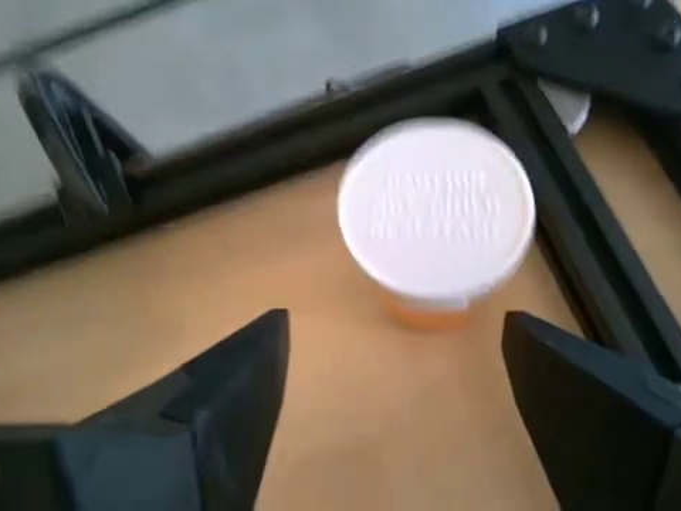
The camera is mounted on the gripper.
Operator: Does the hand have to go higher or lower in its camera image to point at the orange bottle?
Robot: up
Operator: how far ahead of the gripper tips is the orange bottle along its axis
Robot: 6 millimetres
